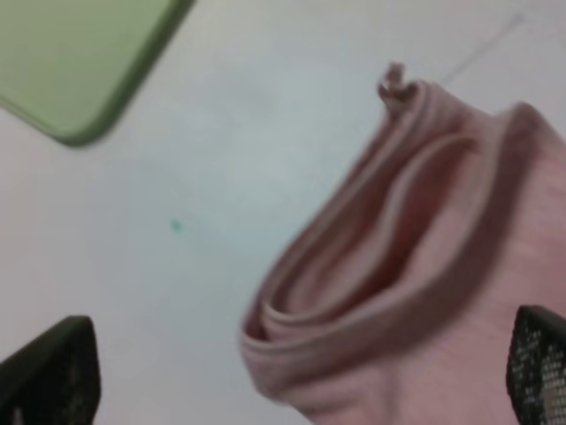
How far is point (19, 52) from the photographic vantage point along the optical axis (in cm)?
45.4

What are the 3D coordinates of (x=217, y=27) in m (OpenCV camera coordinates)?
(-0.046, -0.140, 0.398)

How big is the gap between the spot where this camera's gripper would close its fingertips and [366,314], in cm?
15.9

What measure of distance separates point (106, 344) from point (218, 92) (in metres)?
0.190

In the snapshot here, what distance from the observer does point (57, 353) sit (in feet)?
0.328

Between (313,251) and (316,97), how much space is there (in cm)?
11.5

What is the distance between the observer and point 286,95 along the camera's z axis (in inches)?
14.37

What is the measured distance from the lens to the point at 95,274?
1.234ft

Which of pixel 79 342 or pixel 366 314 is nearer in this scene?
pixel 79 342

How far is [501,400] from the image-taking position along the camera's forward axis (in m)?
0.246

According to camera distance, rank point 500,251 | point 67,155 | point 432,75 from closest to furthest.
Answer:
point 500,251
point 432,75
point 67,155

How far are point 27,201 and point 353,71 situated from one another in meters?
0.261

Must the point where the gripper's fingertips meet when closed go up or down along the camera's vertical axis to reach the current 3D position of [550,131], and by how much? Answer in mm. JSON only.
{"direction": "up", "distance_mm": 75}

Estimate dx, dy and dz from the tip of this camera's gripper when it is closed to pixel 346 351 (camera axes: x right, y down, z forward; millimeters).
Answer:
(30, 41, 160)

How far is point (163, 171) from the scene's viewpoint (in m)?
0.381

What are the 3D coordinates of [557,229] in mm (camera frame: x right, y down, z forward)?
(131, 7, 256)

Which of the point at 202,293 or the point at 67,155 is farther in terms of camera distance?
the point at 67,155

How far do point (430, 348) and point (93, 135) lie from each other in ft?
0.942

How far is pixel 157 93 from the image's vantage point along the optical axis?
0.399 meters

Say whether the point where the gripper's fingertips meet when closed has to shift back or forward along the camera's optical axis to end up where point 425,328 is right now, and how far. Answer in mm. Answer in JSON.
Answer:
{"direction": "forward", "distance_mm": 150}

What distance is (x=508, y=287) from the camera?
0.255 m

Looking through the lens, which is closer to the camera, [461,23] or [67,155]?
[461,23]

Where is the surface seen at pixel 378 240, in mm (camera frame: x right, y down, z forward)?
(53, 13, 289)

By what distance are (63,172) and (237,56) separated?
0.158m

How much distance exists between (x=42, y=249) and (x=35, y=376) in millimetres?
330

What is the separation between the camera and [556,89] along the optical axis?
311mm

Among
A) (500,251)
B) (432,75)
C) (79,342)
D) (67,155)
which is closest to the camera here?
(79,342)
